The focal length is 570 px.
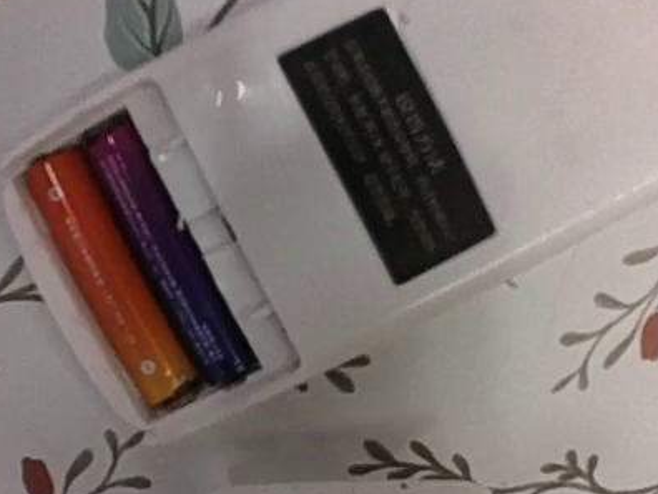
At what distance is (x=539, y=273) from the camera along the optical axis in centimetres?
10.1

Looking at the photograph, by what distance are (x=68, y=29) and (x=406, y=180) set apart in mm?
66

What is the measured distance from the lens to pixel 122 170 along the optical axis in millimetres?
81

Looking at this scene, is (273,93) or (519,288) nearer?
(273,93)

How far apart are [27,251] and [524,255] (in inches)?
3.05

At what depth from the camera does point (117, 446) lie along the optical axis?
0.101 meters

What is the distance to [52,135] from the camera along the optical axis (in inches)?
3.15

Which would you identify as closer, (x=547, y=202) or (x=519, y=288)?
(x=547, y=202)

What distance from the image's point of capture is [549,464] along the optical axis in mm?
107

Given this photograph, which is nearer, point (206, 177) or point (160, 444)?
point (206, 177)

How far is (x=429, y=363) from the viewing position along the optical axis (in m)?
0.102

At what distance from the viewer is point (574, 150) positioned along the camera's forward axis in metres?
0.080

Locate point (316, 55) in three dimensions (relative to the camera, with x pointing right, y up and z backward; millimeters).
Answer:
(-2, 27, -77)

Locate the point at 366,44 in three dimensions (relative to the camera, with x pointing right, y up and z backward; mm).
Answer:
(5, 29, -77)

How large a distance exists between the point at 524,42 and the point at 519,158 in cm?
1.8

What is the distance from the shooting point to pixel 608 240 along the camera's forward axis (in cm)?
10.1

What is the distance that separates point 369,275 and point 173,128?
0.116 ft

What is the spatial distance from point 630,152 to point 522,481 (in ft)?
0.230

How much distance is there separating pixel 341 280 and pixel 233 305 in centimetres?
1.7

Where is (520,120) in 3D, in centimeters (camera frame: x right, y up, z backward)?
(2.8, 1.9, -7.9)

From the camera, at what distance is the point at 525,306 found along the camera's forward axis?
102mm
